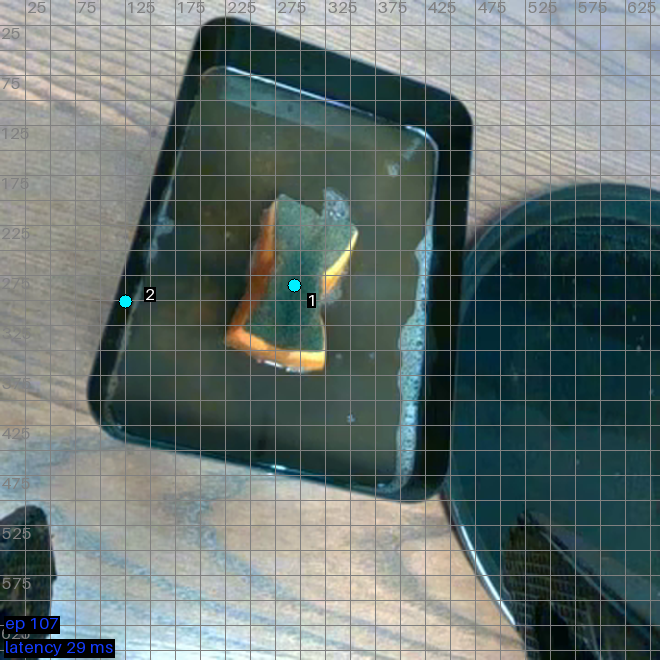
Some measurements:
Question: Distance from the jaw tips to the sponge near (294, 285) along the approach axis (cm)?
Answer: 23.6 cm more.

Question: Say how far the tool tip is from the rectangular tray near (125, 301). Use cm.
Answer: approx 23.9 cm

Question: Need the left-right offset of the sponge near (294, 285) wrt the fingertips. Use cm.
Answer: Maybe 0.8 cm right.

